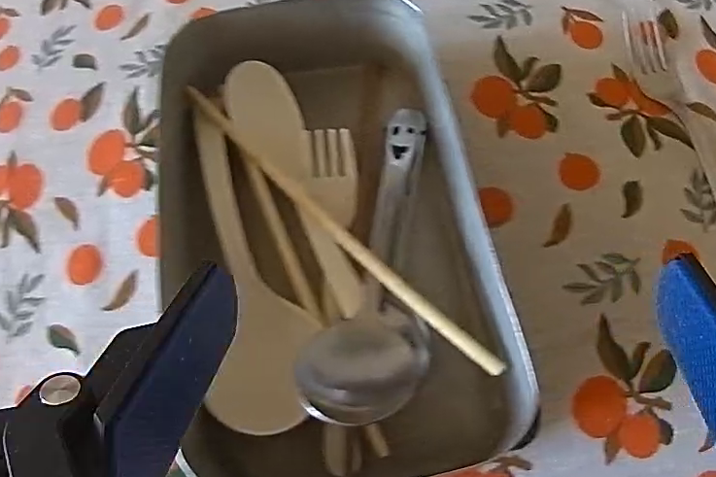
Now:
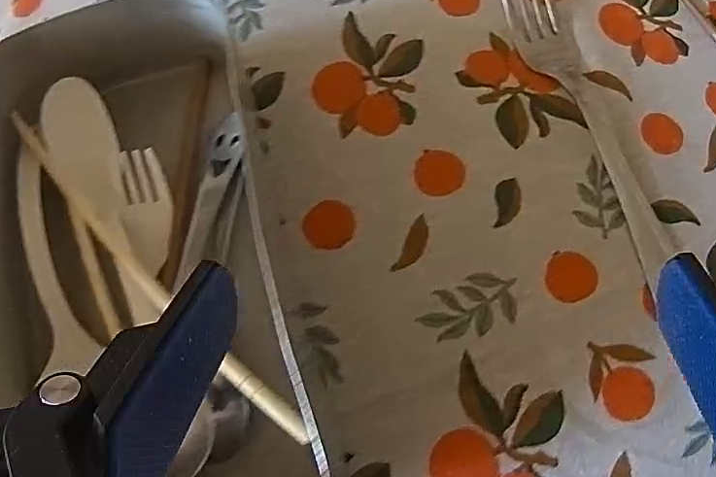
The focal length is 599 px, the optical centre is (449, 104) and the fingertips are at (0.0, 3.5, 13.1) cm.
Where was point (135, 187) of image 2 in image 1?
[324, 163]
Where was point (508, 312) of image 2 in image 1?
[634, 284]
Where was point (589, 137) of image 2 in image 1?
[693, 153]
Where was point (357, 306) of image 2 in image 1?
[517, 273]
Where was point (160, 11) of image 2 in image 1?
[351, 13]
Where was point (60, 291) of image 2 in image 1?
[246, 250]
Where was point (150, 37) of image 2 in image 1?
[337, 35]
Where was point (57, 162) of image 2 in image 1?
[246, 135]
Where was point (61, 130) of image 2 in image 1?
[245, 107]
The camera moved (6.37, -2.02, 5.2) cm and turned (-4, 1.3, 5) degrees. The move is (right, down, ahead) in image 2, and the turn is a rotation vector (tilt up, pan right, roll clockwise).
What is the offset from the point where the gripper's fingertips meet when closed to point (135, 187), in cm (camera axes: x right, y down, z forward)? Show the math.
Match in image 1: (324, 163)
Lens distortion: too large to triangulate
Estimated depth ≈ 21.3 cm
Right of the camera ≈ -12.5 cm
Down from the camera ≈ 3.3 cm
From the fingertips = (right, down, depth) − fingertips = (-12.5, 3.3, 21.3) − (0.0, 3.5, 13.1) = (-12.5, -0.2, 8.2) cm
Would the fingertips close on that exact spot? no
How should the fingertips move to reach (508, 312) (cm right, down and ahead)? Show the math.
Match in image 1: (634, 284)
Lens distortion: too large to triangulate
Estimated depth ≈ 21.3 cm
Right of the camera ≈ 2.2 cm
Down from the camera ≈ 7.7 cm
From the fingertips = (right, down, depth) − fingertips = (2.2, 7.7, 21.3) − (0.0, 3.5, 13.1) = (2.2, 4.2, 8.2) cm
Would the fingertips close on that exact spot? no
